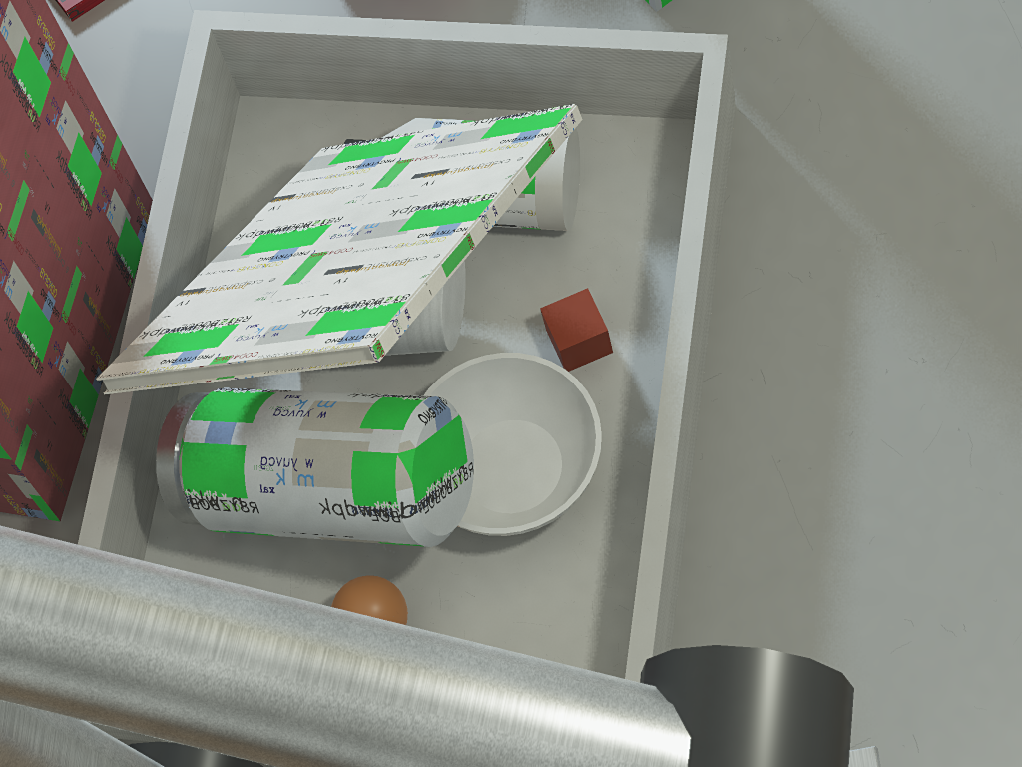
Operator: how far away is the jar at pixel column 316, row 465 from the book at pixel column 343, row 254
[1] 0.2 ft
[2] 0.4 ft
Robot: [2] 0.4 ft
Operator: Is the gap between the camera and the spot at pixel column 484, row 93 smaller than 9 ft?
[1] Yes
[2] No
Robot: [1] Yes
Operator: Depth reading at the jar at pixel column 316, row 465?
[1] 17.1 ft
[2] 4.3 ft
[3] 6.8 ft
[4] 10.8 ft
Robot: [2] 4.3 ft
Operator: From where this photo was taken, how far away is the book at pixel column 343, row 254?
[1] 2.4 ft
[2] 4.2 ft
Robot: [2] 4.2 ft
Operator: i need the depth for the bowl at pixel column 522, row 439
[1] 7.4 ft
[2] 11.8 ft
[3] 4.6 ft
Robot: [3] 4.6 ft
